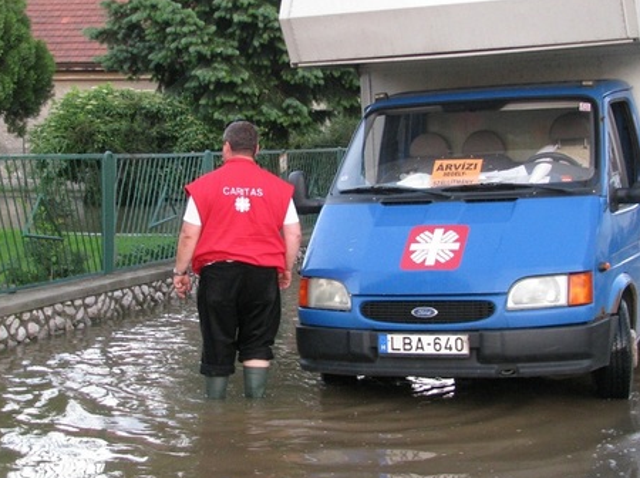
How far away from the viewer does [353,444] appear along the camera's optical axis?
676 cm

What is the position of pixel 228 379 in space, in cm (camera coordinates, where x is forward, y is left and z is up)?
(806, 60, -92)

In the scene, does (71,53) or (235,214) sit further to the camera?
(71,53)

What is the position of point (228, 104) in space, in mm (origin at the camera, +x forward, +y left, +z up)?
(17213, 1287, 1886)

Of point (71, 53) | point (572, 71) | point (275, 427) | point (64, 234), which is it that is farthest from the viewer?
point (71, 53)

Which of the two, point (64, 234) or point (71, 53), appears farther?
point (71, 53)

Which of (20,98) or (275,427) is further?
(20,98)

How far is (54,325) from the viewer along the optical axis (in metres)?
10.5

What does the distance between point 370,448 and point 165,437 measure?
1.16m

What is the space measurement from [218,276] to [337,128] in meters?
12.2

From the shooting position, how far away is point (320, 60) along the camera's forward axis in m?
8.57

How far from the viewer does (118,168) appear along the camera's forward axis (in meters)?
12.1

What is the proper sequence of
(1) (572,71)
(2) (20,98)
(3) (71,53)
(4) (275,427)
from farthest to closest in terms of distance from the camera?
(3) (71,53) > (2) (20,98) > (1) (572,71) > (4) (275,427)

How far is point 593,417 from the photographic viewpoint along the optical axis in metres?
7.38

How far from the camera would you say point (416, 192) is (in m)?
7.97

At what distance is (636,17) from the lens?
304 inches

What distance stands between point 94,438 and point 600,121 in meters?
3.78

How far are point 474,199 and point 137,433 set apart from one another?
2.54 meters

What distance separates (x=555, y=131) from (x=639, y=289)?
3.89ft

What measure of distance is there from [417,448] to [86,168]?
5987mm

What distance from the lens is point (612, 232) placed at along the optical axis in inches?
299

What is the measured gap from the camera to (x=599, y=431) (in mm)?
7034

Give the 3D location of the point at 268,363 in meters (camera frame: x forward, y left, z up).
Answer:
(7.76, 0.33, -0.79)
